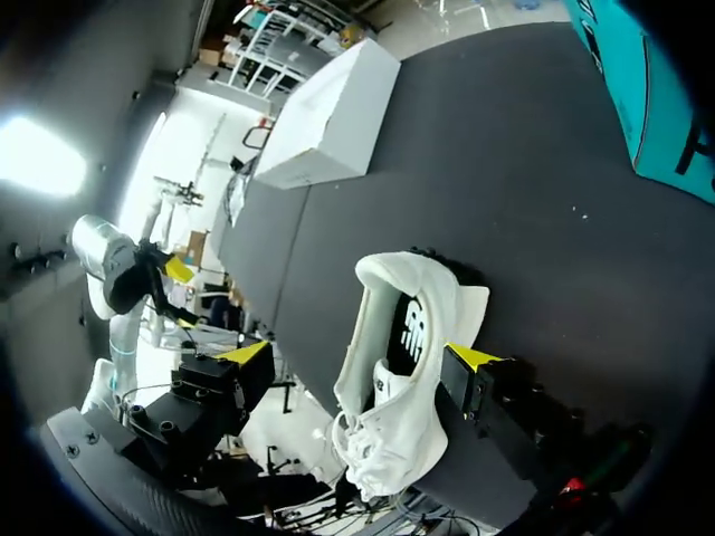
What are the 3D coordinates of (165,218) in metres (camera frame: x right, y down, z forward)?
(-1.847, -0.429, 1.670)

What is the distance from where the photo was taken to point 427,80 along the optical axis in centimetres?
30.2

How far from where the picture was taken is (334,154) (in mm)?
332

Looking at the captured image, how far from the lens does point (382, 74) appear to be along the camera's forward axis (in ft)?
1.130

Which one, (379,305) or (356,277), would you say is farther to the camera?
(356,277)

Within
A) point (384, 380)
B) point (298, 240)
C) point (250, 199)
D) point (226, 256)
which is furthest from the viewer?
point (226, 256)

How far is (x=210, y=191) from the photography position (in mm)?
3449

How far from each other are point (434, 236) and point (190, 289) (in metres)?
4.547

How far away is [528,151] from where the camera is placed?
180 millimetres

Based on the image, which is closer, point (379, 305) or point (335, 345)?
point (379, 305)

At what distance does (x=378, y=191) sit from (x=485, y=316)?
9.24 inches

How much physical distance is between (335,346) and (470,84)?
447 mm

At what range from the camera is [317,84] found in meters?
0.499

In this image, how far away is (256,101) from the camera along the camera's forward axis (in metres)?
3.725

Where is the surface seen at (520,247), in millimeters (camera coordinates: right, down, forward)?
(149, -15, 183)

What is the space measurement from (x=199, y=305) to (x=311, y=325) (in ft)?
13.622

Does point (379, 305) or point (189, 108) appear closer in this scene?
point (379, 305)

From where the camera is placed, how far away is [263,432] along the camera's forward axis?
2259 mm

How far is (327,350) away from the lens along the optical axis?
0.365 metres

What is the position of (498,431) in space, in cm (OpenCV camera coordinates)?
(4.4, 5.3, 5.0)

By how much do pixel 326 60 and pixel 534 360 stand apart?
12.414ft

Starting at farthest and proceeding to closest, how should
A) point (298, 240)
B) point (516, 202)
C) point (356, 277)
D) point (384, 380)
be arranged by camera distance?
point (298, 240) > point (356, 277) > point (516, 202) > point (384, 380)

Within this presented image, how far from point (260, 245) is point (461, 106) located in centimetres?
67.3
